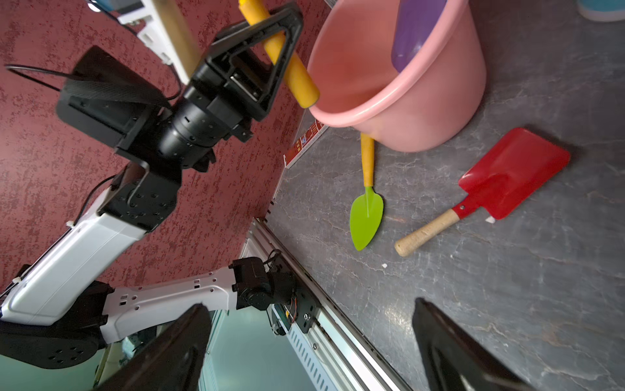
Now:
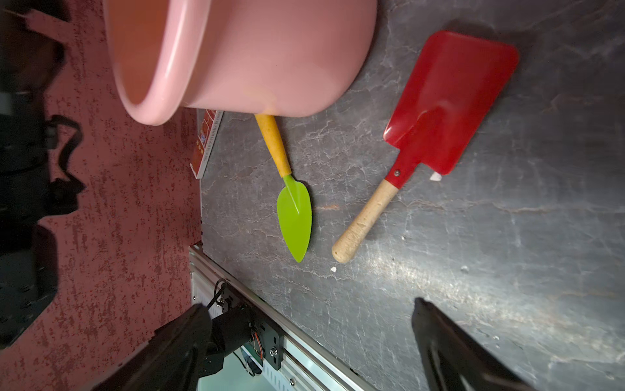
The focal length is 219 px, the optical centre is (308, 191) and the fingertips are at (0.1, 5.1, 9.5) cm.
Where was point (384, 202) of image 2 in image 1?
[446, 224]
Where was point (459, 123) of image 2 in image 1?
[518, 189]
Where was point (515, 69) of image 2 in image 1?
[567, 166]
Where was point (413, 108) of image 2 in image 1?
[486, 169]
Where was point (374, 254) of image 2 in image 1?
[423, 262]
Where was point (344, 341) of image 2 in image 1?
[374, 323]
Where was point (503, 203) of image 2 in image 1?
[536, 250]
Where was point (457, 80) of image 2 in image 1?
[523, 161]
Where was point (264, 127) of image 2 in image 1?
[365, 147]
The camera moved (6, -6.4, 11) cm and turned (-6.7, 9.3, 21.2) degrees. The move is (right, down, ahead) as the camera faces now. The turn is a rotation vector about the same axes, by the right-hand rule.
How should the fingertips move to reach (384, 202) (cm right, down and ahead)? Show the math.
Same point in image 1: (446, 224)
Lens distortion: small
With the camera's turn undone = (446, 224) rotated by (6.7, -9.3, -21.2) degrees = (399, 155)
Shift in y = 155 - 202 = -47 px
Pixels from centre = 155 - 191 = -36 px
Depth = (focal length * move down - pixels from centre * move ahead) / shift = (219 * (-6.4) - (-36) * 11) / (-47) = (-1401.6 - (-396)) / (-47) = -1005.6 / (-47) = 21.4 cm
Right of the camera = (x - centre x) * depth / focal length = (384 - 308) * 21.4 / 219 = 7.4 cm
Down from the camera = (y - centre y) * depth / focal length = (202 - 191) * 21.4 / 219 = 1.1 cm
Offset = (right, down, depth) - fingertips = (7.4, 1.1, 21.4) - (0.1, 5.1, 9.5) = (7.3, -4.0, 11.9) cm
Between the fingers? no
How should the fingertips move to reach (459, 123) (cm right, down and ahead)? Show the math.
Same point in image 1: (518, 189)
Lens distortion: small, but non-square pixels can throw off triangulation
Estimated depth: about 17.3 cm
Right of the camera: about 12.0 cm
Down from the camera: about -5.0 cm
Offset = (right, down, depth) - fingertips = (12.0, -5.0, 17.3) - (0.1, 5.1, 9.5) = (11.9, -10.1, 7.8) cm
Between the fingers? no
